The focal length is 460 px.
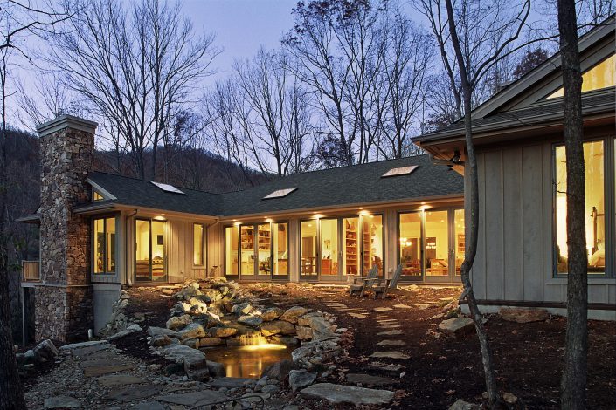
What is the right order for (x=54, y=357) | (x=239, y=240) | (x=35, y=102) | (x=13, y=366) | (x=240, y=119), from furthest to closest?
1. (x=240, y=119)
2. (x=35, y=102)
3. (x=239, y=240)
4. (x=54, y=357)
5. (x=13, y=366)

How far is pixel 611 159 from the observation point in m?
6.35

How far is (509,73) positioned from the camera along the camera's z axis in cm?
1875

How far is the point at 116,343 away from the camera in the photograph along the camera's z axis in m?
8.61

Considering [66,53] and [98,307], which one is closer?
[98,307]

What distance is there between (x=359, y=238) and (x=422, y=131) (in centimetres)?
1140

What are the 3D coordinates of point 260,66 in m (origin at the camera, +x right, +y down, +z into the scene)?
(-2.75, -8.08, 26.56)

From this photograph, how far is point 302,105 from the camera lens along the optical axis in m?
26.6

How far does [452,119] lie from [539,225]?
15103mm

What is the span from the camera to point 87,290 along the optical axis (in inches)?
571

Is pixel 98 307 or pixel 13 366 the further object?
pixel 98 307

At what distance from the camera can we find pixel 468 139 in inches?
171

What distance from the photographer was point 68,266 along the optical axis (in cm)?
1406

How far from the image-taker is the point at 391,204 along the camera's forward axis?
13.1 m

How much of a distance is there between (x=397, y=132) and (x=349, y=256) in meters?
11.6

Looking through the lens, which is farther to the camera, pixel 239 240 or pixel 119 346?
pixel 239 240

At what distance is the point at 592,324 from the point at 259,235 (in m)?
11.8

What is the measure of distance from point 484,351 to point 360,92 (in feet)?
70.7

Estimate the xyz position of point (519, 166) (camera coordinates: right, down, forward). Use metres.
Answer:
(3.29, -0.61, 7.09)

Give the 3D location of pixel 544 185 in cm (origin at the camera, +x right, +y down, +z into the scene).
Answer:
(356, -30, 684)

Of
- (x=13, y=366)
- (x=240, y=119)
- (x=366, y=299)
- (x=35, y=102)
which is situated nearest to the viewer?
(x=13, y=366)

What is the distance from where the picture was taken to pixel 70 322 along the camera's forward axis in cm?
1393

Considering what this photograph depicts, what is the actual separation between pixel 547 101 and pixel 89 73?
68.9 feet
